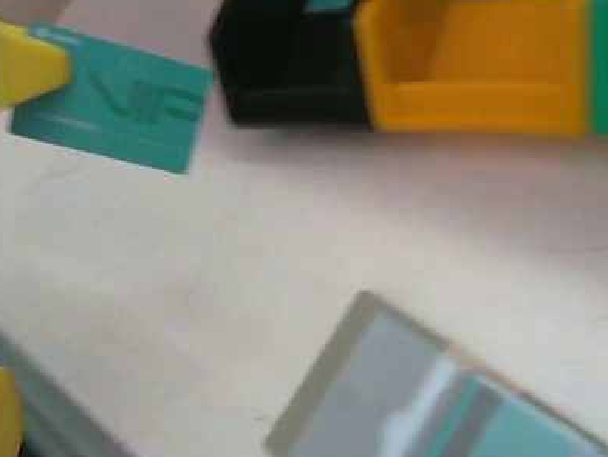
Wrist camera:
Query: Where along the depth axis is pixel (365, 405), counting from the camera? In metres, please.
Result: 0.326
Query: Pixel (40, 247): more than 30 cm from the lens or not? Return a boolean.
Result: true
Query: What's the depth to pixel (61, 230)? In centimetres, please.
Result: 54.1
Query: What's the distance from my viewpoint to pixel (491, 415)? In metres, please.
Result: 0.291
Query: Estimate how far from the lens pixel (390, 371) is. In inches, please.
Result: 12.8
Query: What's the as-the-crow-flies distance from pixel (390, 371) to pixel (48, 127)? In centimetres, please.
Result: 20.9
